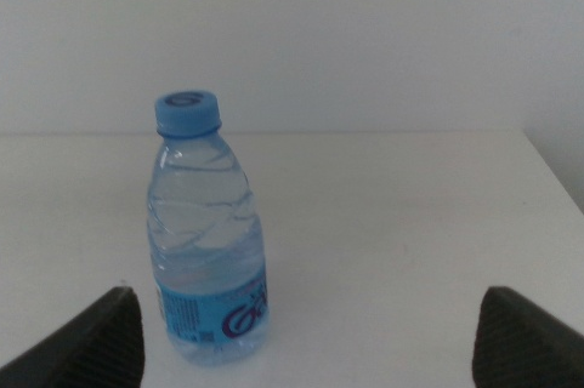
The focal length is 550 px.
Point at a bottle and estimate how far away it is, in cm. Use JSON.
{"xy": [205, 241], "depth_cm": 28.7}
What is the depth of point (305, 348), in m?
0.344
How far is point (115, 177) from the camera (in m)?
0.562
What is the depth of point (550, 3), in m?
0.560
